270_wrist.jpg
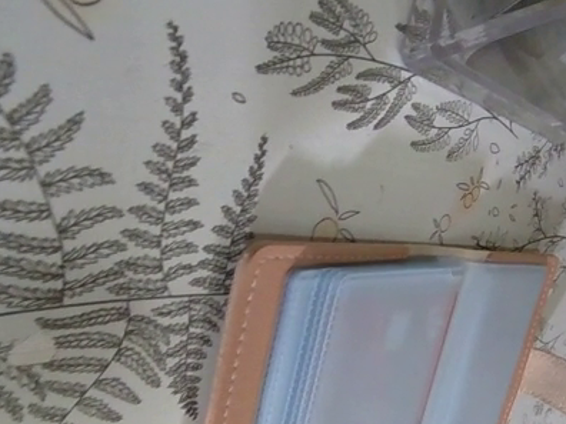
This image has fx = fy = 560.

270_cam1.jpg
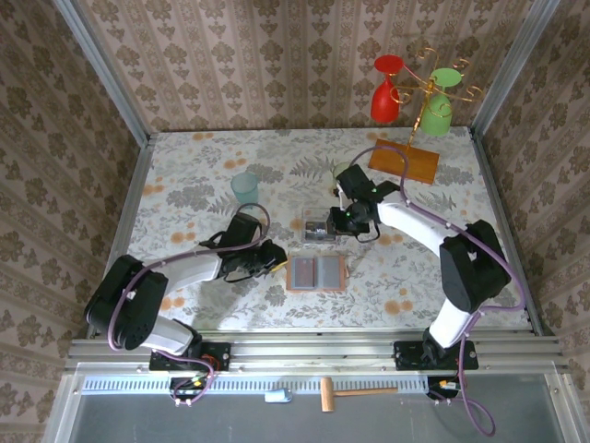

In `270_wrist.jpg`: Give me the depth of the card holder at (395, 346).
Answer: 14.4 cm
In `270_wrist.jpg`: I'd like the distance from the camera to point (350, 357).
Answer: 13.2 cm
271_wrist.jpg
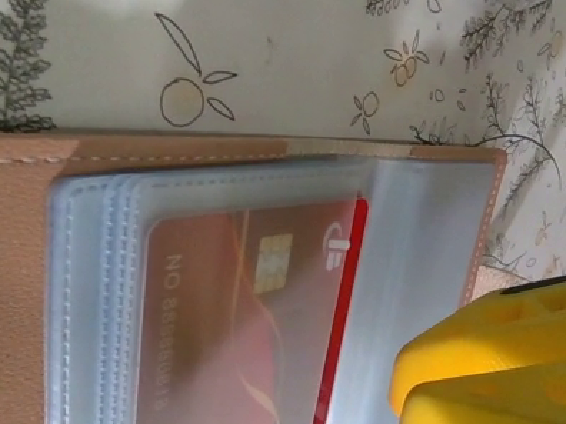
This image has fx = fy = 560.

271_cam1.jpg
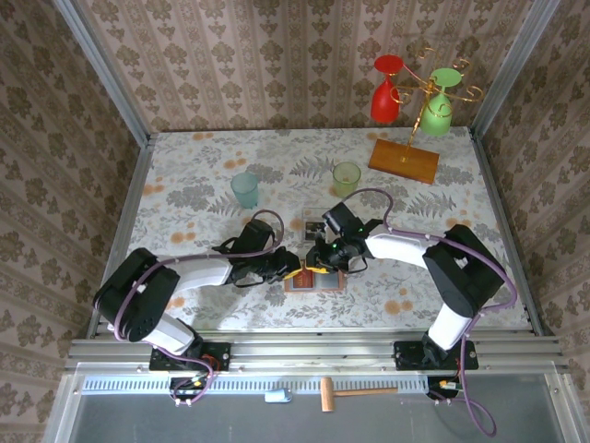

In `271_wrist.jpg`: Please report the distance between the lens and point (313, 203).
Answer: 10.6 cm
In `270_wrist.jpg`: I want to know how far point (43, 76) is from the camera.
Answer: 8.3 cm
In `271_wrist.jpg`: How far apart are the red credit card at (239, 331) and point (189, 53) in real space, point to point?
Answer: 4.8 cm
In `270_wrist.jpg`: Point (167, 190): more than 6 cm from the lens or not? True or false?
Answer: true
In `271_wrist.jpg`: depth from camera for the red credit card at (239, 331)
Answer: 9.9 cm
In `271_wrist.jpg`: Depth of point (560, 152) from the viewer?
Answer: 23.7 cm
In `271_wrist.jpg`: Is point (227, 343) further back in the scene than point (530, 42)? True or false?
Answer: false
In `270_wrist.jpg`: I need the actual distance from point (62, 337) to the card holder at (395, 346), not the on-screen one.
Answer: 8.5 cm
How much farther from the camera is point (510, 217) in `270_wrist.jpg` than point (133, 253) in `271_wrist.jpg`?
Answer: 11.7 cm
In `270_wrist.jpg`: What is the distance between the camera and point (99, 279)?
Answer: 9.6 cm
